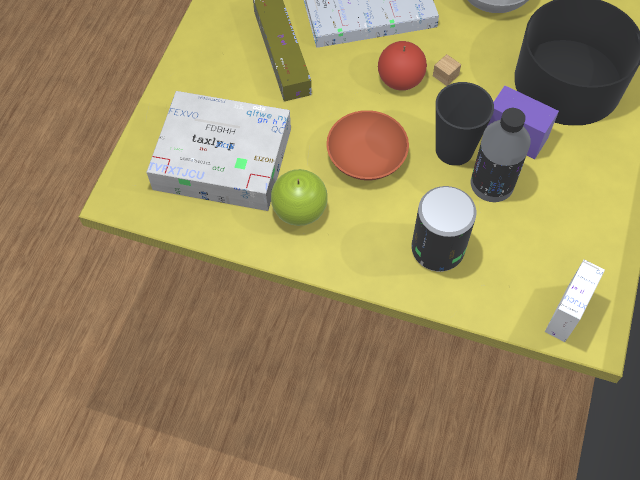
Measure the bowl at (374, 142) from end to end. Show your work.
Real size ~ 11.5 cm
Edge pixels: (329, 154), (406, 135)
Size in the image = sqrt((406 - 329)**2 + (154 - 135)**2) = 79 px
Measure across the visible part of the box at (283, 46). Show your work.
Real size ~ 4.6 cm
Edge pixels: (268, 52), (297, 42)
Size in the image = sqrt((297 - 268)**2 + (52 - 42)**2) = 31 px
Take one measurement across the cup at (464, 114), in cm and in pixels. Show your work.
Real size ~ 11.8 cm
Edge pixels: (464, 82), (464, 163)
Size in the image = 163 - 82 = 81 px
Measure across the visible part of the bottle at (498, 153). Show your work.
Real size ~ 5.9 cm
Edge pixels: (480, 147), (523, 161)
Size in the image = sqrt((523 - 480)**2 + (161 - 147)**2) = 45 px
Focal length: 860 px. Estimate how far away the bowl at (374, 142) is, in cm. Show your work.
Depth = focal length * real size / size in the image = 860 * 11.5 / 79 = 125.2 cm
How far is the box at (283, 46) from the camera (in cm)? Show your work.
Depth = focal length * real size / size in the image = 860 * 4.6 / 31 = 127.6 cm
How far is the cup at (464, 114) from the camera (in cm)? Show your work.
Depth = focal length * real size / size in the image = 860 * 11.8 / 81 = 125.3 cm
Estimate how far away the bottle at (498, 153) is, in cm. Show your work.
Depth = focal length * real size / size in the image = 860 * 5.9 / 45 = 112.8 cm
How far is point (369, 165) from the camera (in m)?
1.25
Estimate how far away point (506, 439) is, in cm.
198.3
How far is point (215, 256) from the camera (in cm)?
118.6
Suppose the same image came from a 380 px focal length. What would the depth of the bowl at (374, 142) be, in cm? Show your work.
Depth = focal length * real size / size in the image = 380 * 11.5 / 79 = 55.3 cm
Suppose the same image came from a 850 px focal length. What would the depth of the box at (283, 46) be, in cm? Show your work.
Depth = focal length * real size / size in the image = 850 * 4.6 / 31 = 126.1 cm
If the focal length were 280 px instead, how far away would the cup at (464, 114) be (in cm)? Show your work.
Depth = focal length * real size / size in the image = 280 * 11.8 / 81 = 40.8 cm
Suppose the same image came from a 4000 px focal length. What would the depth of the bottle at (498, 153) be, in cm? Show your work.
Depth = focal length * real size / size in the image = 4000 * 5.9 / 45 = 524.4 cm
